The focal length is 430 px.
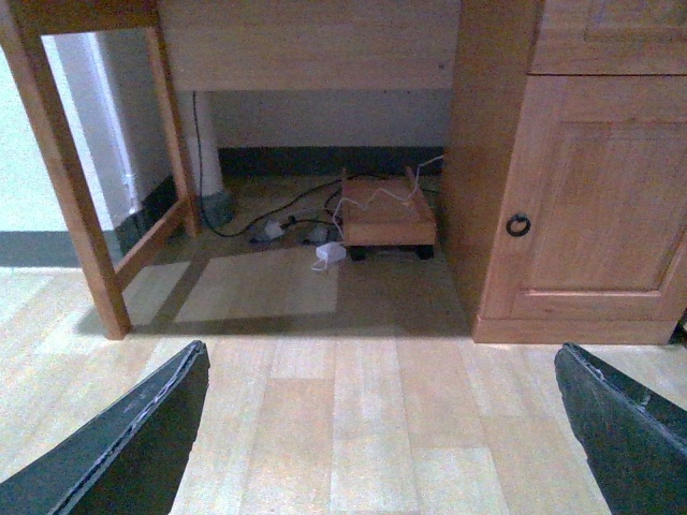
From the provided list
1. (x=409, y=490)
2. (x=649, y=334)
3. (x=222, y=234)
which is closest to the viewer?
(x=409, y=490)

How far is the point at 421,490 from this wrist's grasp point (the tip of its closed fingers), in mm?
618

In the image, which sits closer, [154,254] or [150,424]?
[150,424]

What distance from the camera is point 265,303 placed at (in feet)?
3.353

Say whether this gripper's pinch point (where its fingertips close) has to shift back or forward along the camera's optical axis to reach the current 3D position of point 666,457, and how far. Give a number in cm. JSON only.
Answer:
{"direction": "back", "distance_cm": 3.0}

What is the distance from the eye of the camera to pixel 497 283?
829mm

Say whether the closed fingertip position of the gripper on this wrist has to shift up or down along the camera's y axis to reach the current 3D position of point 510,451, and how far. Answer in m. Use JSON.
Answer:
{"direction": "down", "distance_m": 0.278}

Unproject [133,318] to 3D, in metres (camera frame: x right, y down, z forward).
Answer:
(-0.480, 0.127, 0.970)

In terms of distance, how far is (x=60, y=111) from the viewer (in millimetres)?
703

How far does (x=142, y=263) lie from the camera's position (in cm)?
102.8

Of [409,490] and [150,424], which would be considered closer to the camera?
[150,424]

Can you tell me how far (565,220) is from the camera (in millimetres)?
763

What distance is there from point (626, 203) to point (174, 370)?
854 millimetres

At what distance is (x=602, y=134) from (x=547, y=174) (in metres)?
0.099

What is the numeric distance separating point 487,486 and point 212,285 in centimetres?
76.5

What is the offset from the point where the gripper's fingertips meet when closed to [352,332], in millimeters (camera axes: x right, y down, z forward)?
(11, 129, 832)

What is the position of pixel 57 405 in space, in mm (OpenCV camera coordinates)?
(-513, 256, 759)

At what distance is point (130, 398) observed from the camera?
7.9 centimetres

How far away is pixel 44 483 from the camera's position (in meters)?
0.061

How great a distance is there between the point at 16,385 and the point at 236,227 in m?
0.713

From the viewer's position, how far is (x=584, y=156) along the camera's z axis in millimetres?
705

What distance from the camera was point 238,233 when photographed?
1.328 m

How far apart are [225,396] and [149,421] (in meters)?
0.757

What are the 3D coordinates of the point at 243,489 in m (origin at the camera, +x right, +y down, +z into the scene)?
(-0.149, 0.336, 0.627)

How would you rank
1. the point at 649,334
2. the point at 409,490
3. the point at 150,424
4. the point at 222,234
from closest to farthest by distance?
the point at 150,424
the point at 409,490
the point at 649,334
the point at 222,234

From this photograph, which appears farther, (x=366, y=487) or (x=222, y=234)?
(x=222, y=234)

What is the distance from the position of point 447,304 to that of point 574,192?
0.386 metres
